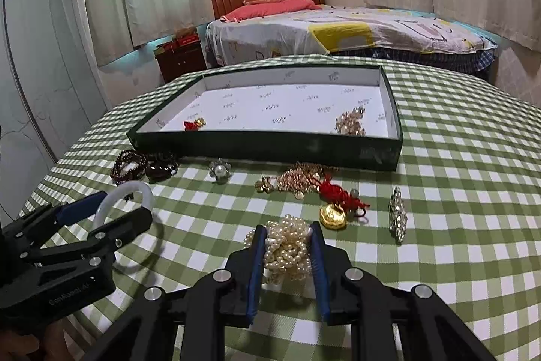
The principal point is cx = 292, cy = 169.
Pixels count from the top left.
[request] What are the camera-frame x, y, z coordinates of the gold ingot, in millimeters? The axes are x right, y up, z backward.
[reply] (33, -29, -156)
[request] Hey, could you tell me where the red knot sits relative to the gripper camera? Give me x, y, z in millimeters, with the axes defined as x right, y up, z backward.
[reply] (37, -14, -166)
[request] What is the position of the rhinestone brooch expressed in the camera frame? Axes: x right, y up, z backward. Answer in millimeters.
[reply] (78, -28, -146)
